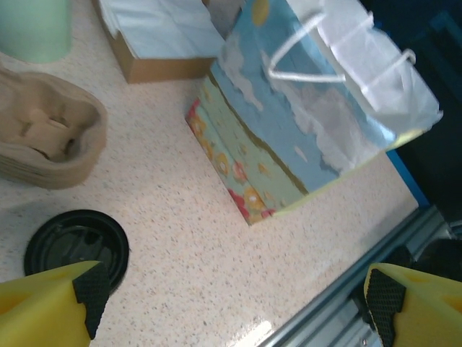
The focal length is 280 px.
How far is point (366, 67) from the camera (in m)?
0.34
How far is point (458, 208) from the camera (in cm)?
67.5
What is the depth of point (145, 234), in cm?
37.0
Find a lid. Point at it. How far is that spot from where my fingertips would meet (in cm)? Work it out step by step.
Where the fingertips would meet: at (234, 276), depth ≈ 9.3 cm
Lid: at (76, 249), depth ≈ 28.0 cm
Ahead = object depth - fingertip depth = 28.0 - 9.3 = 18.7 cm
Right of the fingertips ≈ -15.7 cm
Down from the fingertips ≈ 4.3 cm
Total distance = √(ahead² + right² + down²) = √(18.7² + (-15.7)² + 4.3²) = 24.8 cm
